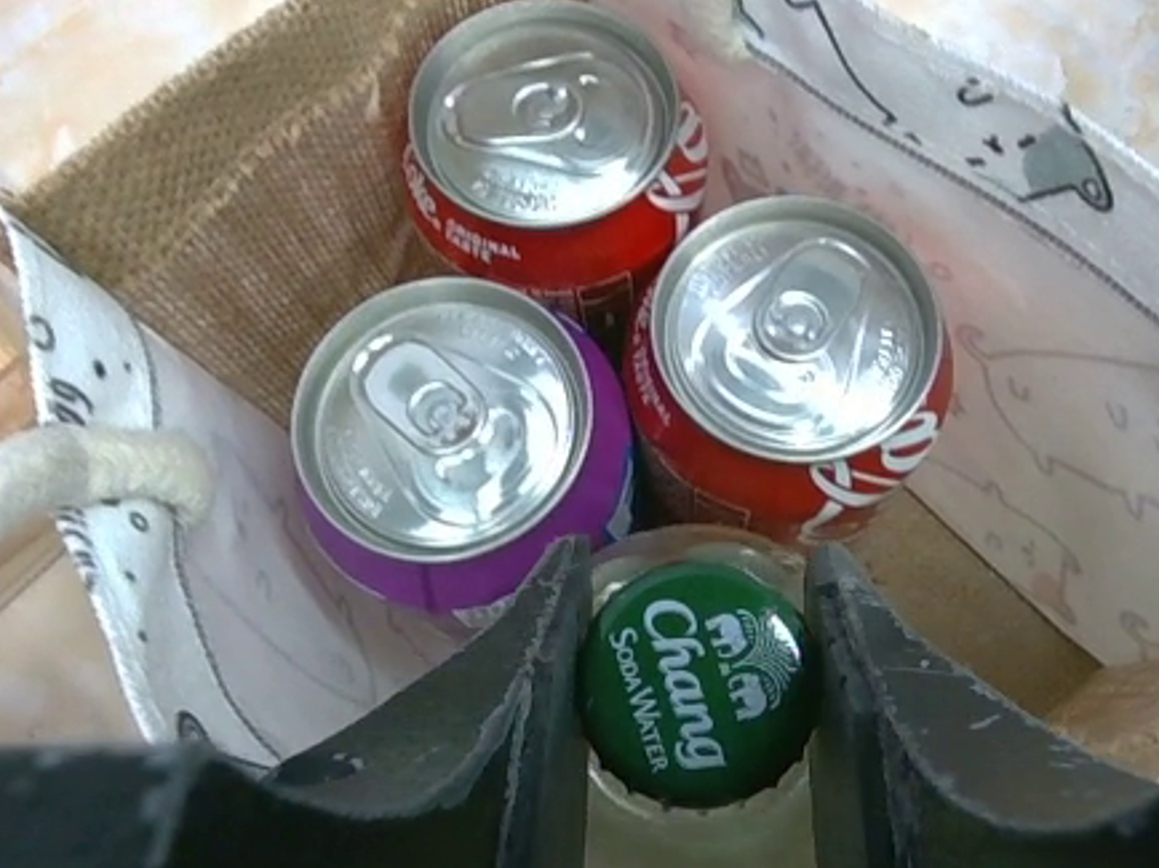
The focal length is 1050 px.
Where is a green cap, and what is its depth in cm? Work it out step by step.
Position in the image: (695, 663)
Edge pixels: (580, 685), (813, 685)
Span in the image = 813 − 580 = 233 px
Real span ≈ 2.1 cm
Distance = focal length × real span / span in the image = 1050 × 2.1 / 233 = 9.5 cm
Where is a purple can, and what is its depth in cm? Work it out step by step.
Position in the image: (457, 428)
Edge pixels: (311, 525), (602, 356)
Span in the image = √((602 − 311)² + (525 − 356)²) = 337 px
Real span ≈ 6.1 cm
Distance = focal length × real span / span in the image = 1050 × 6.1 / 337 = 19.0 cm
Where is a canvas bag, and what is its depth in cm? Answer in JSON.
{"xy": [233, 214], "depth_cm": 19.8}
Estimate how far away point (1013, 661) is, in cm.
28.2
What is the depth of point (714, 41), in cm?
19.3
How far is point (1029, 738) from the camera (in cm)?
7.8
